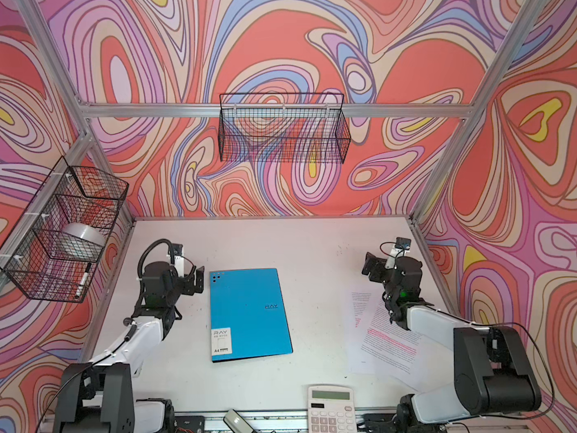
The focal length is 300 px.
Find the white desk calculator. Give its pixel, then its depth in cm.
(333, 425), 74.1 cm
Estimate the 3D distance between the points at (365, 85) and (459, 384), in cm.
82.4
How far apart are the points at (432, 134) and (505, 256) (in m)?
0.461
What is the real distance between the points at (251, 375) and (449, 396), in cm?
48.4
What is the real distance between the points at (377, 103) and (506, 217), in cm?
49.3
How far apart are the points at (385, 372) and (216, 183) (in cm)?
85.5
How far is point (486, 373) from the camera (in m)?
0.451
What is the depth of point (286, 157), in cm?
110.0
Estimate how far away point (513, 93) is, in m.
0.817
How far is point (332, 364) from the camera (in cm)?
86.6
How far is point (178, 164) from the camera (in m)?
1.089
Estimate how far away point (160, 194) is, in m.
1.188
